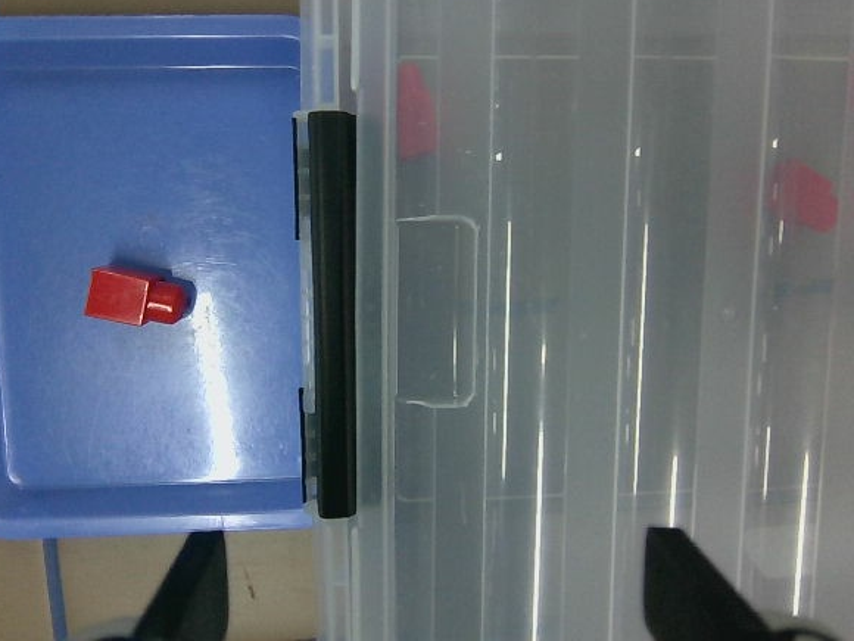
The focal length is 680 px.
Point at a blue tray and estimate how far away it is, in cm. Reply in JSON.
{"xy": [86, 143], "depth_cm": 45.0}
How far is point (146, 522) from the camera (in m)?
0.454
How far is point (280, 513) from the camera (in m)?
0.458
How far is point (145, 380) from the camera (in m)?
0.468
